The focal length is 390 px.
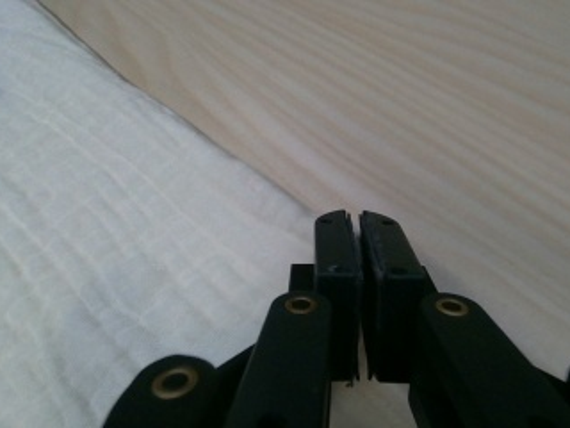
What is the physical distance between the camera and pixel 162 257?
13.4 centimetres

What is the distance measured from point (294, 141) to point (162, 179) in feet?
0.169

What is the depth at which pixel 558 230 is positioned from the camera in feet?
0.398

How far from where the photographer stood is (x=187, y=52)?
180 mm

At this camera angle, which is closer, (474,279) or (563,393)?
(563,393)

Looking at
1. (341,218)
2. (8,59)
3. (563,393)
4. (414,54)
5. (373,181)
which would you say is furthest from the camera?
(8,59)

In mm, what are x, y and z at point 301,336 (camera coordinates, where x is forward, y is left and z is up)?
(63, -3, -20)

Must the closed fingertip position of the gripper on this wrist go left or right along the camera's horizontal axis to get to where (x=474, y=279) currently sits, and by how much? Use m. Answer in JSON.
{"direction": "right", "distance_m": 0.042}

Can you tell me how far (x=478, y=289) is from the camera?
0.380 ft

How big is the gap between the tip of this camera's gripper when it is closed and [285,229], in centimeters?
2.8

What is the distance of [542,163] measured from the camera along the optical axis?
0.134 metres

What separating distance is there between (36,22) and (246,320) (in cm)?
18.8

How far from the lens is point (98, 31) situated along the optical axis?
0.193m

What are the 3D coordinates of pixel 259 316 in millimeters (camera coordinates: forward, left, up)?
(121, 8, -32)

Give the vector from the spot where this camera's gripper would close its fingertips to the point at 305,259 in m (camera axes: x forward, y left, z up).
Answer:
(0.015, 0.011, -0.006)

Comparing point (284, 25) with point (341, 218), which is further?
point (284, 25)

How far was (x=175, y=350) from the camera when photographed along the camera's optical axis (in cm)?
11.9

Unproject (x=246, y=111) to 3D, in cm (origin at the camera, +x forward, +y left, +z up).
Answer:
(16.0, 1.5, 4.2)

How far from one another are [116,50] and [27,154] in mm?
62

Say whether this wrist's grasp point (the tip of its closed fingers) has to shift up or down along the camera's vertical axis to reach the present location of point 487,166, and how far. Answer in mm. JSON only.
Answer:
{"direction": "up", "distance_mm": 26}

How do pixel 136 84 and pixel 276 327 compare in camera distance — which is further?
pixel 136 84

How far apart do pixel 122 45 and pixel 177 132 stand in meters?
0.064

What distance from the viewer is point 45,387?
0.119 metres

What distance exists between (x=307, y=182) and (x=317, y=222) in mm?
46

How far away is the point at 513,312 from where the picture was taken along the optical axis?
0.366ft

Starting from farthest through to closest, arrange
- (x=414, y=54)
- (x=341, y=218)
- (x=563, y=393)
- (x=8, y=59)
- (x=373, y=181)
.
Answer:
(x=8, y=59) → (x=414, y=54) → (x=373, y=181) → (x=341, y=218) → (x=563, y=393)

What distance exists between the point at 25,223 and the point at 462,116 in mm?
168
